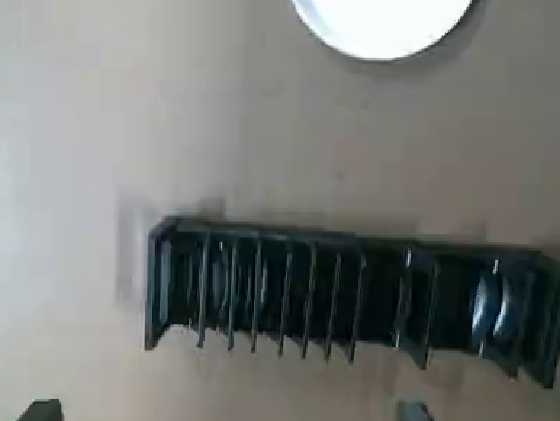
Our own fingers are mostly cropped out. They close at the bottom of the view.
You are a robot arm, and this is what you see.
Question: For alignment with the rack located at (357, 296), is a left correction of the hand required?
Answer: no

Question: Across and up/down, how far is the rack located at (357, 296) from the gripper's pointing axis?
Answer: right 9.9 cm, down 7.8 cm

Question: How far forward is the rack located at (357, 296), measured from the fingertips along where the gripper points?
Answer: 39.6 cm

